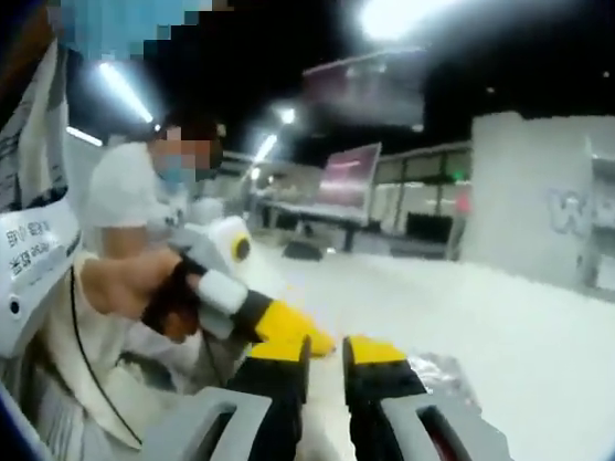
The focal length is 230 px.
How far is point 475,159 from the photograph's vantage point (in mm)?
2678

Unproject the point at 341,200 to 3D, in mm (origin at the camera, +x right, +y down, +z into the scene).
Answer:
(124, -108, 834)

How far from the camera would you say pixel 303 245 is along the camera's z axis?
1.957 feet

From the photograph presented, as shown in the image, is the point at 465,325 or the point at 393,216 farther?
the point at 393,216

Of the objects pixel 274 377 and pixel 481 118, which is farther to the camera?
pixel 481 118

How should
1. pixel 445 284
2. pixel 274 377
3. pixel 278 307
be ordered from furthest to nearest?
pixel 445 284, pixel 278 307, pixel 274 377

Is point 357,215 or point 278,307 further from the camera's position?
point 357,215

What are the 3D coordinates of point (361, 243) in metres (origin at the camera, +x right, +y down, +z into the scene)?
(0.618, 0.153, 2.620)

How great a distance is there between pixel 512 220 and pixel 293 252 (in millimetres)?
3112

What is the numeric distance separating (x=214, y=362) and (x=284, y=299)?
0.164 metres

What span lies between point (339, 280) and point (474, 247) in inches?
122.48

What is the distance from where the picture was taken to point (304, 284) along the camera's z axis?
38.1cm

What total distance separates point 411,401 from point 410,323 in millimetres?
253

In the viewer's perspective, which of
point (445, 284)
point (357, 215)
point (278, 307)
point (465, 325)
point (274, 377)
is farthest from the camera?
point (357, 215)

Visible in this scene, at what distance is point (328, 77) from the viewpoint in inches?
33.52

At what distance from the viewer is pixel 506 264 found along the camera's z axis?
2.145 metres

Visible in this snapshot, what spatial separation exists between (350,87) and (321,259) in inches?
26.27

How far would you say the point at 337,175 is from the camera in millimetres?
908

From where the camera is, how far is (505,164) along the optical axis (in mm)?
2262

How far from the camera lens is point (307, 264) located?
20.92 inches

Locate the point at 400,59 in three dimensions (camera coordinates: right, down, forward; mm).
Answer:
(328, -621, 626)

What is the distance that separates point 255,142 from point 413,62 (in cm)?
453.4

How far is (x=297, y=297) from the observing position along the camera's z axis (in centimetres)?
31.4
